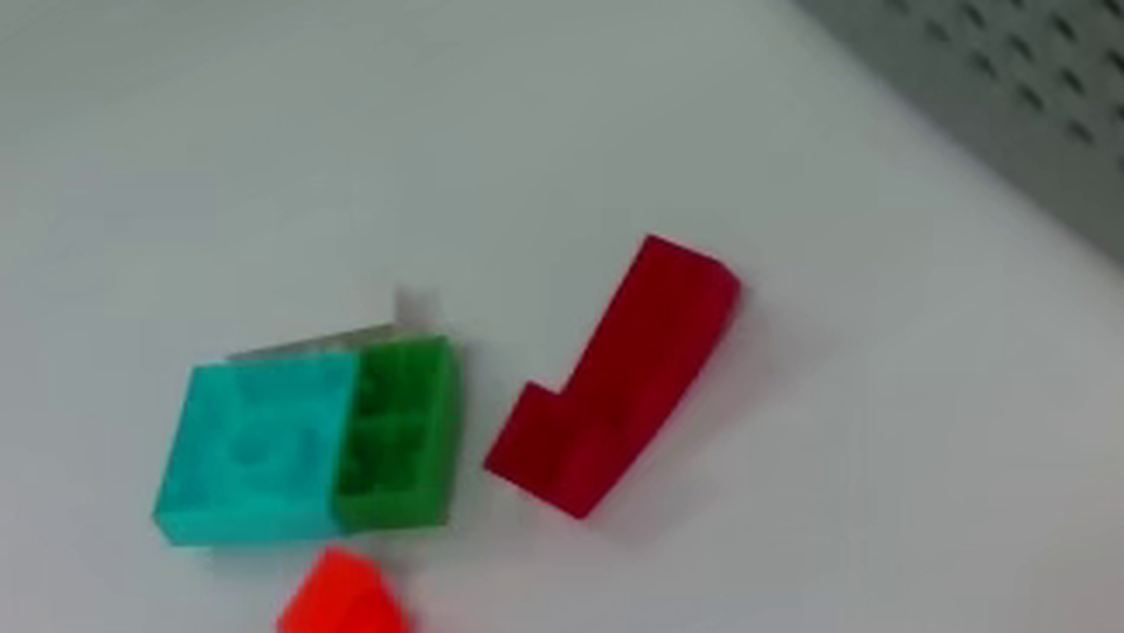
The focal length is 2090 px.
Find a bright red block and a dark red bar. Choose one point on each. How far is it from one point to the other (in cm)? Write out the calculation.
Bright red block: pixel (347, 620), depth ≈ 31.3 cm
Dark red bar: pixel (620, 375), depth ≈ 32.9 cm
Offset across the image ≈ 5.5 cm
Depth offset = 32.9 - 31.3 = 1.6 cm
Straight-line distance = √(offset across the image² + depth offset²) = √(5.5² + 1.6²) = 5.7 cm
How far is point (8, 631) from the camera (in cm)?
35.6
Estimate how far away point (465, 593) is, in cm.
32.6
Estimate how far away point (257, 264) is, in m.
0.393
